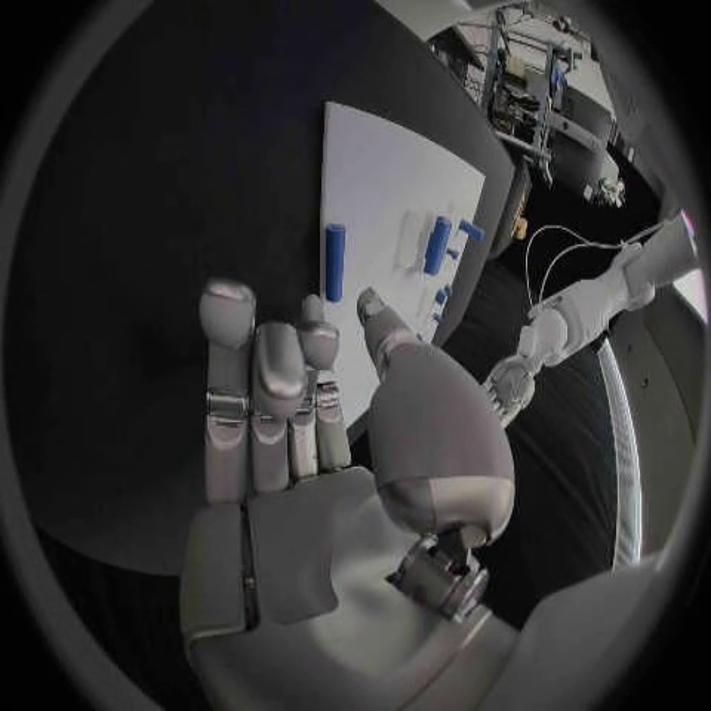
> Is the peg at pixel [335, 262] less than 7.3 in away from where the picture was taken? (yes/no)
yes
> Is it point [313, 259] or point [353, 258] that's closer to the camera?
point [313, 259]
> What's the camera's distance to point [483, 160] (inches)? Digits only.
10.1
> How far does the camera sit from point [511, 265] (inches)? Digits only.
84.3
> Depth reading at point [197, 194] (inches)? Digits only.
2.9
